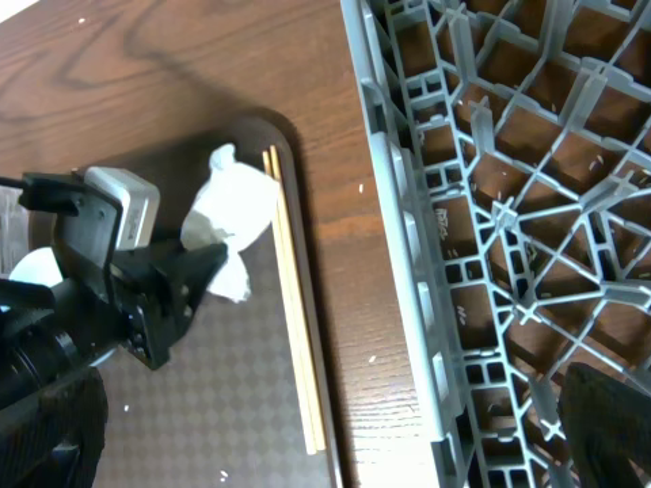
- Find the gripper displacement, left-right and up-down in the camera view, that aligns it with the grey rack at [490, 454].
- About 9.9 centimeters to the right and 17.2 centimeters down.
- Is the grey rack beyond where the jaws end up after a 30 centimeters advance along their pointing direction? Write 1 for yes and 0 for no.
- 0
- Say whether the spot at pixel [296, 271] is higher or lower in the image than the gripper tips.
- In the image, the spot at pixel [296, 271] appears higher than the gripper tips.
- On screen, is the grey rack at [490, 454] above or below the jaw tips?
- In the picture, the grey rack at [490, 454] is below the jaw tips.
